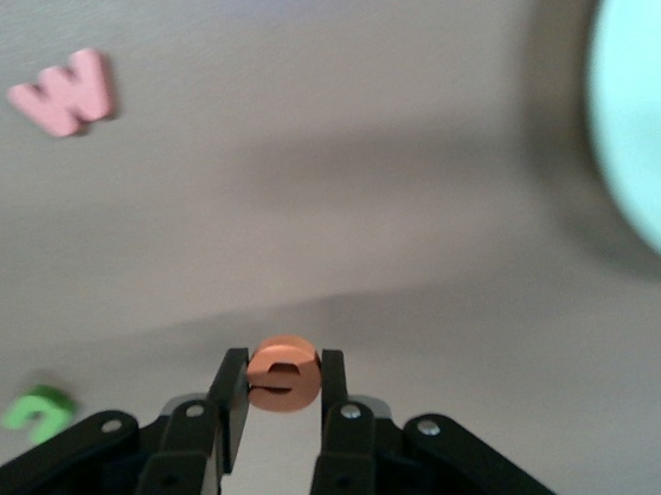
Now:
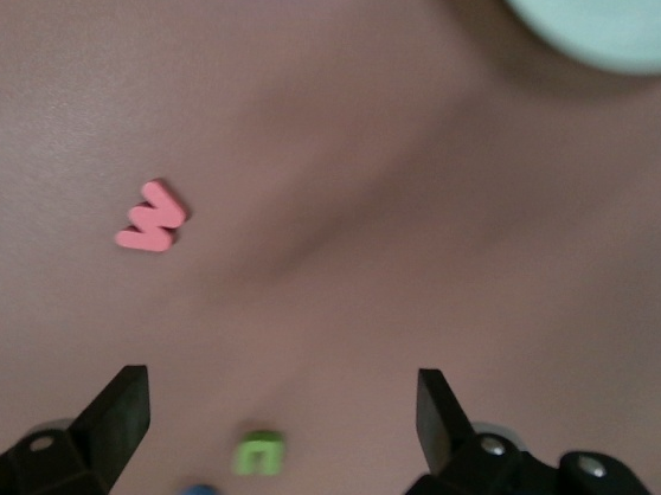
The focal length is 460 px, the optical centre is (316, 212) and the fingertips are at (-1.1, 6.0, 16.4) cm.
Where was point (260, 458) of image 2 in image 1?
[37, 419]
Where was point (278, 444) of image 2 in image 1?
[66, 414]
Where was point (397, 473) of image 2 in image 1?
out of view
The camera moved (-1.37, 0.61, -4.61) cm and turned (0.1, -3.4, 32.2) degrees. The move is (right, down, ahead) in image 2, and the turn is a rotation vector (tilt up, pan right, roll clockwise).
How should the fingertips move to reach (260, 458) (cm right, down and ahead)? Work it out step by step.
In image 1: (37, 419)
Lens distortion: small
Corrected for the turn = (37, 419) rotated by (-0.1, 3.4, -32.2) degrees = (219, 522)
Disparity in y = 522 - 458 = 64 px
Pixels from centre = 522 - 212 = 310 px
Depth = (focal length * move down - pixels from centre * move ahead) / disparity = (460 * 0.61 - 310 * (-4.61)) / 64 = (280.6 - (-1429.1)) / 64 = 1709.7 / 64 = 26.7 cm
Right of the camera = (x - centre x) * depth / focal length = (260 - 316) * 26.7 / 460 = -3.3 cm
Down from the camera = (y - centre y) * depth / focal length = (458 - 212) * 26.7 / 460 = 14.3 cm
Offset = (right, down, depth) - fingertips = (-3.3, 14.3, 26.7) - (-1.1, 6.0, 16.4) = (-2.2, 8.3, 10.3) cm
Between the fingers? no
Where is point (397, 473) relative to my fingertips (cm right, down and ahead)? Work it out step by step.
In image 1: out of view, so can't triangulate
Depth by eye ~ 28.5 cm
Right of the camera = (x - centre x) * depth / focal length = (397 - 316) * 28.5 / 460 = 5.0 cm
Down from the camera = (y - centre y) * depth / focal length = (473 - 212) * 28.5 / 460 = 16.2 cm
Offset = (right, down, depth) - fingertips = (5.0, 16.2, 28.5) - (-1.1, 6.0, 16.4) = (6.1, 10.2, 12.1) cm
Between the fingers? no
